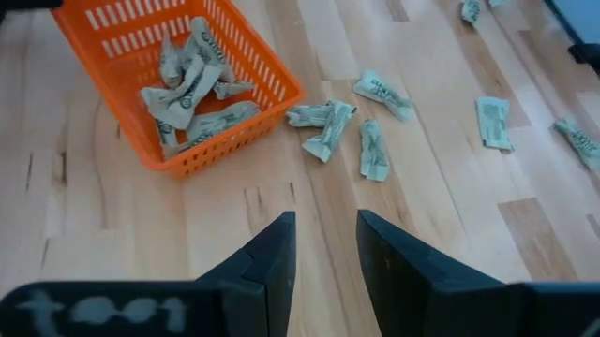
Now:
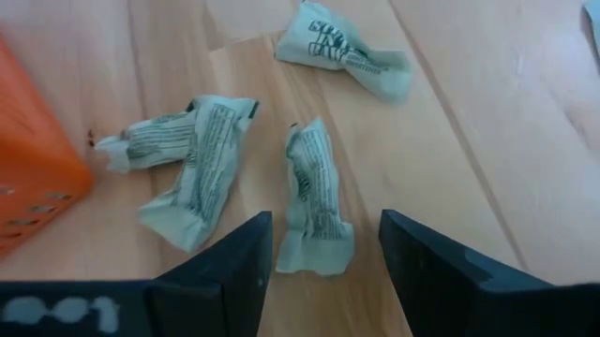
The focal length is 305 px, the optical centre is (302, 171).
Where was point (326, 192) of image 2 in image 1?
[382, 146]
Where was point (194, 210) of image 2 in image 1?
[327, 146]
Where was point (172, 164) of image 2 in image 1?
[310, 127]
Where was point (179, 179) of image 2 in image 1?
[325, 131]
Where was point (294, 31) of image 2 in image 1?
[364, 81]
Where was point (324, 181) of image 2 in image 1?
[381, 142]
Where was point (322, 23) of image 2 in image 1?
[377, 81]
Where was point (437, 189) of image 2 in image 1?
[419, 157]
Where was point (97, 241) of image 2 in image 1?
[274, 154]
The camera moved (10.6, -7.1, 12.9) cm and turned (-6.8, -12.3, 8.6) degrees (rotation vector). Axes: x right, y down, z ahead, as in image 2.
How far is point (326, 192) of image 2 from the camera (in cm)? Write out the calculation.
Match in image 1: (382, 146)
Lens distortion: small
Without the rotation = (382, 146) rotated by (6.8, 12.3, -8.6) degrees = (451, 87)
Disparity in x = 451 - 326 = 125 px
Pixels from centre = 451 - 302 = 149 px
Depth = (focal length * move right - pixels from centre * move ahead) / disparity = (305 * 10.6 - 149 * 12.9) / 125 = (3233 - 1922.1) / 125 = 1310.9 / 125 = 10.5 cm
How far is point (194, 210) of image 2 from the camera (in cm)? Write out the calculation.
Match in image 1: (327, 146)
Lens distortion: small
Without the rotation = (327, 146) rotated by (6.8, 12.3, -8.6) degrees = (389, 98)
Disparity in x = 389 - 194 = 195 px
Pixels from centre = 389 - 302 = 87 px
Depth = (focal length * move right - pixels from centre * move ahead) / disparity = (305 * 10.6 - 87 * 12.9) / 195 = (3233 - 1122.3) / 195 = 2110.7 / 195 = 10.8 cm
